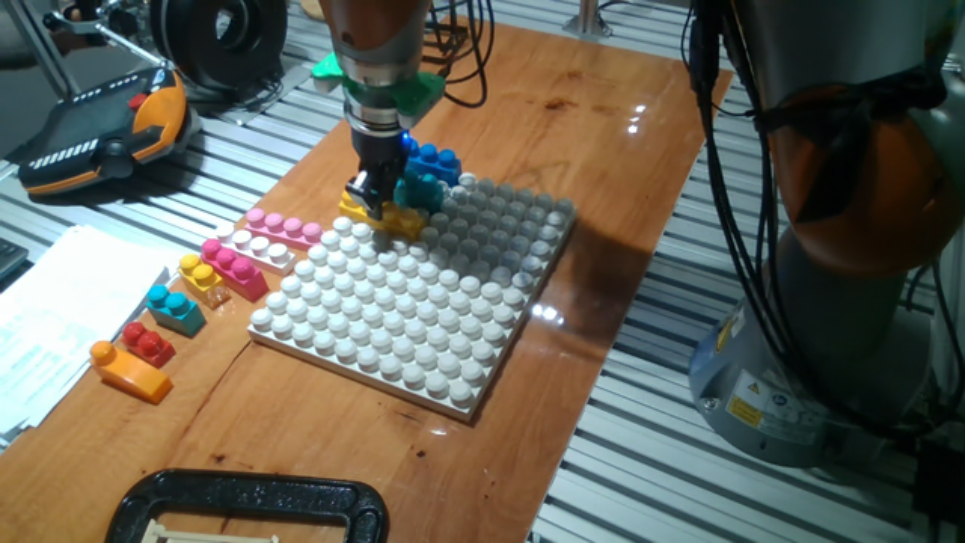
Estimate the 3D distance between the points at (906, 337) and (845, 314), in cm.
7.4
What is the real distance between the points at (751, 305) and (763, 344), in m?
0.041
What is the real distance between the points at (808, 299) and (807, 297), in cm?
0.2
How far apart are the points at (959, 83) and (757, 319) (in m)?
0.264
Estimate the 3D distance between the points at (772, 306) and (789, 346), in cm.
4.0
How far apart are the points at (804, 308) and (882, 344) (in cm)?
7.7
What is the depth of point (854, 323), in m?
0.649
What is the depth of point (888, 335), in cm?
65.2
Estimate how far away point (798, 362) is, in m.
0.672
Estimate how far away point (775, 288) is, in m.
0.682
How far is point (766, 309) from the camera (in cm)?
68.4
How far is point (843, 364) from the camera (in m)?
0.657
